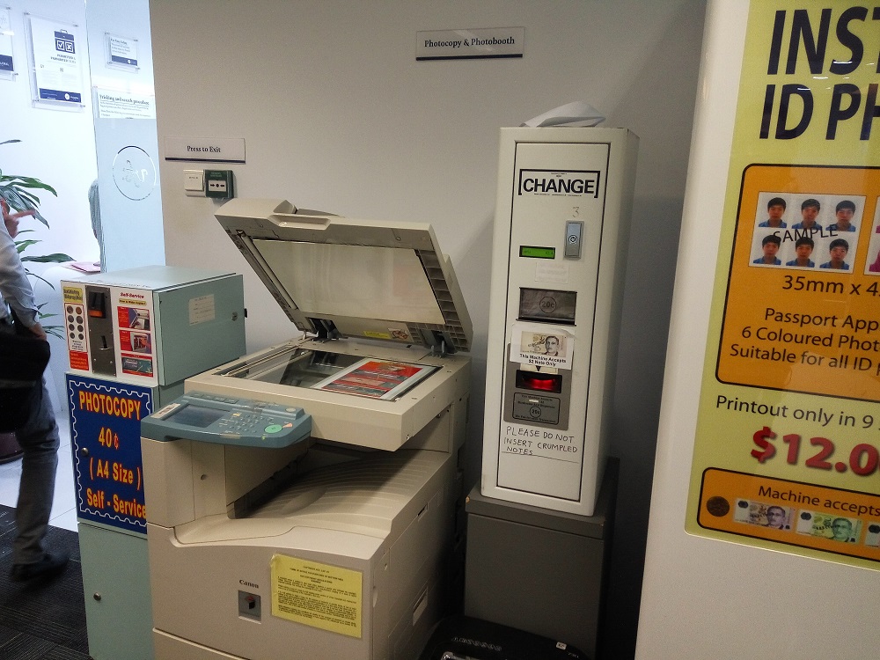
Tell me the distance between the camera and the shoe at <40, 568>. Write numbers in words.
Eight feet.
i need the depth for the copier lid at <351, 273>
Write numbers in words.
Six feet.
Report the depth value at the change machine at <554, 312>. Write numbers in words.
Five feet.
